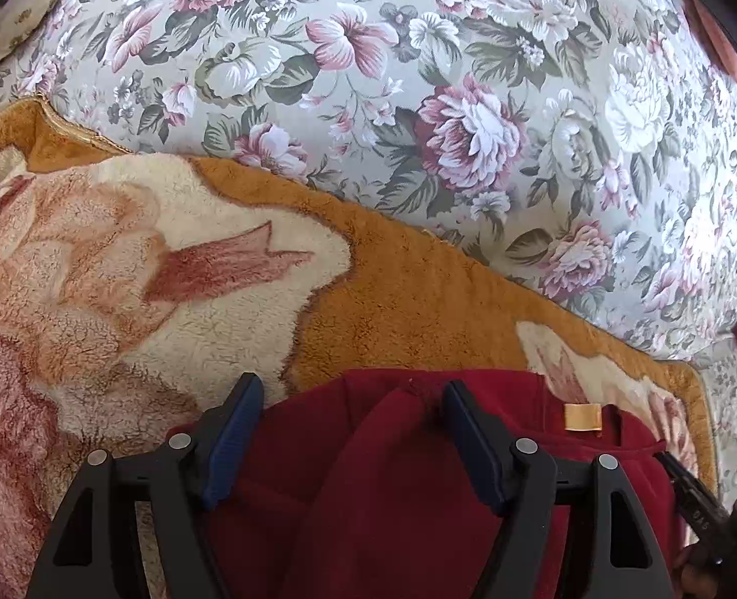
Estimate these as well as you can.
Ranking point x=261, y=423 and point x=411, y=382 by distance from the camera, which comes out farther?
Point x=411, y=382 is the farther one.
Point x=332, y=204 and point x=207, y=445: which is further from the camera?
The more distant is point x=332, y=204.
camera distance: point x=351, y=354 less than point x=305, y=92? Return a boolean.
True
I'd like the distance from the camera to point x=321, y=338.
14 cm from the camera.
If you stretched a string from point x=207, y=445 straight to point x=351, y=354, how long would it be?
I'd say 8 cm.
